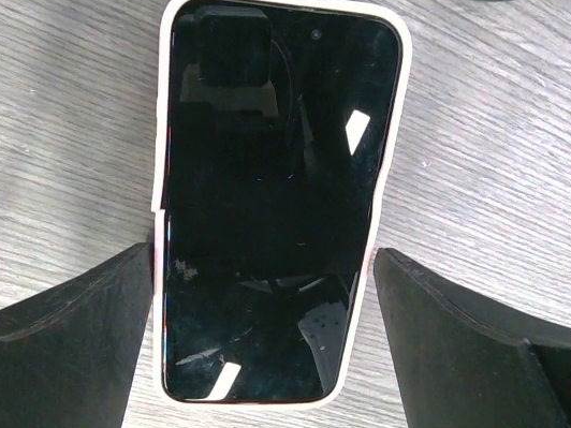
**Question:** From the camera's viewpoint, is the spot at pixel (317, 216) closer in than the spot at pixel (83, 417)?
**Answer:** Nope

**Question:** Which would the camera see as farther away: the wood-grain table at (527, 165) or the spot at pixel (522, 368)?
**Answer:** The wood-grain table at (527, 165)

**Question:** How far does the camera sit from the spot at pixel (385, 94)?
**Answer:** 13.5 cm

